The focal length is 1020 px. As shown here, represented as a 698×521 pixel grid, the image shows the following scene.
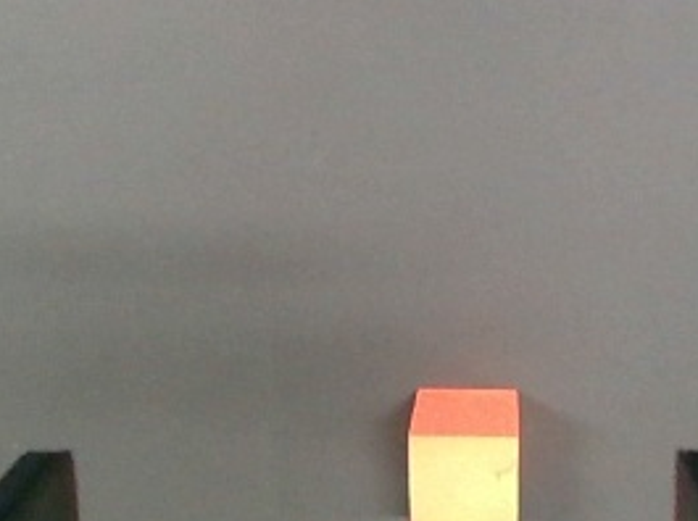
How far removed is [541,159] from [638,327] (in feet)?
0.38

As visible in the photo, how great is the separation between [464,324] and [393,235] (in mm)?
69

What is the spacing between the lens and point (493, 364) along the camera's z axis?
619mm

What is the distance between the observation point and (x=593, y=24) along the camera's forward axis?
0.55m

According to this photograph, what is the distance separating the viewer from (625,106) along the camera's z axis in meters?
0.56

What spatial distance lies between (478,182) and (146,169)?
0.20 m

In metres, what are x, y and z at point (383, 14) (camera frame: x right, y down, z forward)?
(0.019, -0.139, 0.564)

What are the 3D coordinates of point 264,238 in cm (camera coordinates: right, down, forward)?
(-4.9, -1.5, 61.5)

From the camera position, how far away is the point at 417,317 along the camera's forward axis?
61.6 centimetres

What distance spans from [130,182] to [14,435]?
7.36 inches

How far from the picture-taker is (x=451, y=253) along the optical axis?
1.973ft

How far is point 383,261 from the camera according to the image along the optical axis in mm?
609

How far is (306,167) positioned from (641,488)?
281 millimetres

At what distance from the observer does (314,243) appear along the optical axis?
2.007ft

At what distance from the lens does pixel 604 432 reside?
622 mm

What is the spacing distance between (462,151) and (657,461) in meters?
0.22

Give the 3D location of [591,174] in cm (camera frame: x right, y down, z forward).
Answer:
(13.9, -4.9, 57.5)

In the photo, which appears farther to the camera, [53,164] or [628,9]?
[53,164]

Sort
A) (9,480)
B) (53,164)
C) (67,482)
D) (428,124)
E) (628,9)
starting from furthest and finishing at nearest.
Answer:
(53,164)
(428,124)
(628,9)
(67,482)
(9,480)

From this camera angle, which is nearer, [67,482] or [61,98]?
[67,482]

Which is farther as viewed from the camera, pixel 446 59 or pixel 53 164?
pixel 53 164

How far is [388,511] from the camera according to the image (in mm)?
659

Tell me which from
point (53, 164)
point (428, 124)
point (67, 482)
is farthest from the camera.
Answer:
point (53, 164)
